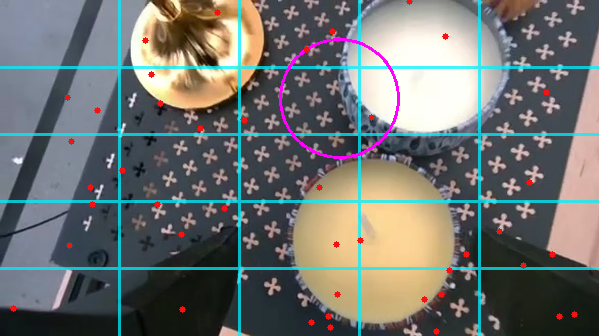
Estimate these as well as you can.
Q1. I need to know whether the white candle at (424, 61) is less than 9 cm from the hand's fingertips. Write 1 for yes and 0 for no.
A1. 1

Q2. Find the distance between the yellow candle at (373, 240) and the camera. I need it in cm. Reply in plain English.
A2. About 11.5 cm.

